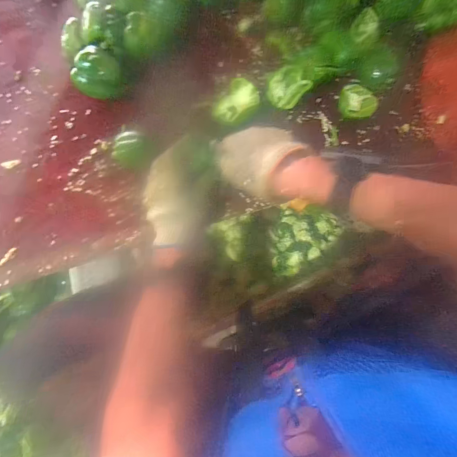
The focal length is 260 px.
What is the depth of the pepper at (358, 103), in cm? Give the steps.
Opposite edges: (338, 101), (379, 101)
Actual size ≈ 7.4 cm
Size in the image = 379 − 338 = 41 px
Depth = focal length × actual size / size in the image = 260 × 7.4 / 41 = 46.9 cm
